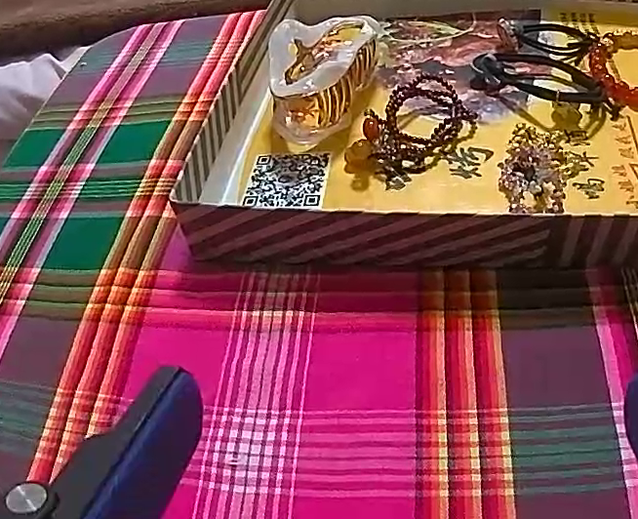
Q: What's the distance to the striped cardboard tray located at x=385, y=240 from the camera position?
A: Roughly 22.5 centimeters.
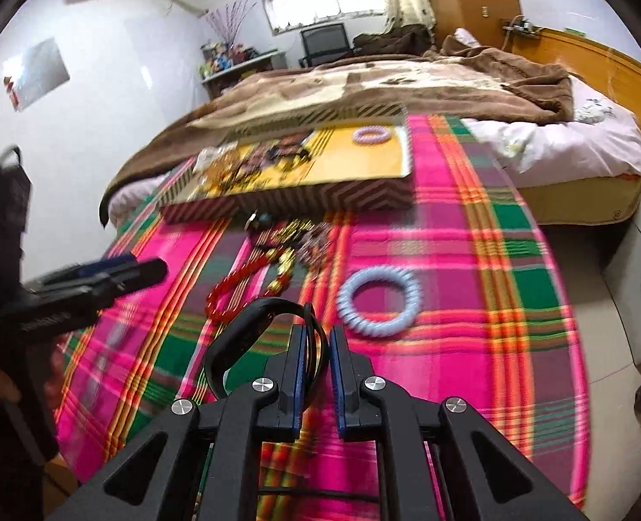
Q: What's the distance to pixel x=351, y=285 from the camera position?
A: Roughly 18.0 centimeters.
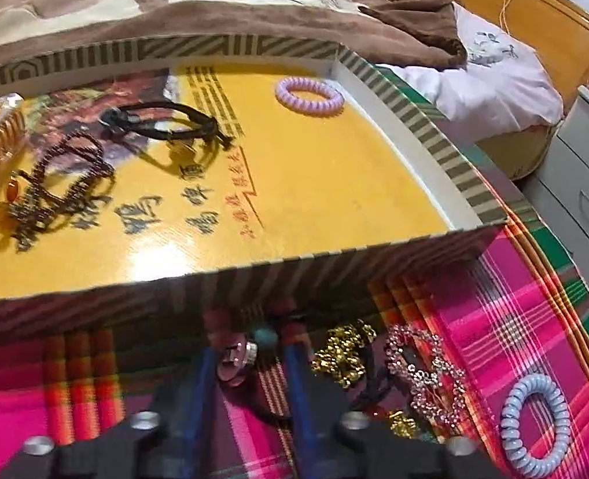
Q: What's the distance to the striped tray located at x=163, y=301 from the camera position?
A: Roughly 11.6 centimeters.
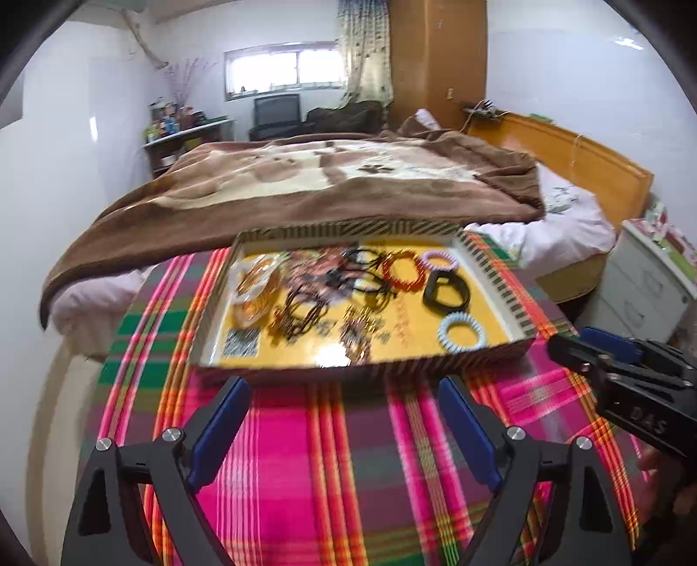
Q: What's the distance to the black wristband located at x=445, y=293 from the camera position?
A: Roughly 30.6 centimeters.
